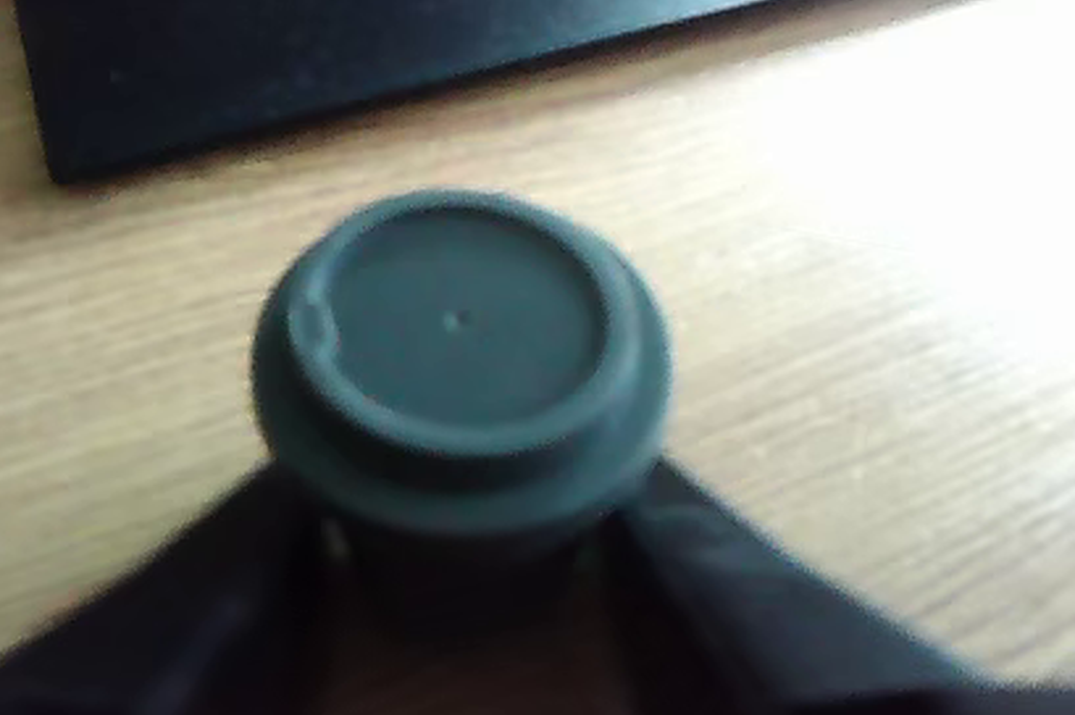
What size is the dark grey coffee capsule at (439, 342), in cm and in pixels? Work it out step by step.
Real size ≈ 3.2 cm
Edges: (352, 219), (576, 534)
Size in pixels = √((576 - 352)² + (534 - 219)²) = 387 px
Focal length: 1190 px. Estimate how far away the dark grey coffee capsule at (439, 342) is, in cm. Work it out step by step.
Distance = focal length · real size / size in pixels = 1190 · 3.2 / 387 = 9.8 cm
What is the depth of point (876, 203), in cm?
16.6
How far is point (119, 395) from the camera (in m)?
0.148
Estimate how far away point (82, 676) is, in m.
0.081
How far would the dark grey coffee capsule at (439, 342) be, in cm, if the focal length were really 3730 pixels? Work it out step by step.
Distance = focal length · real size / size in pixels = 3730 · 3.2 / 387 = 30.8 cm
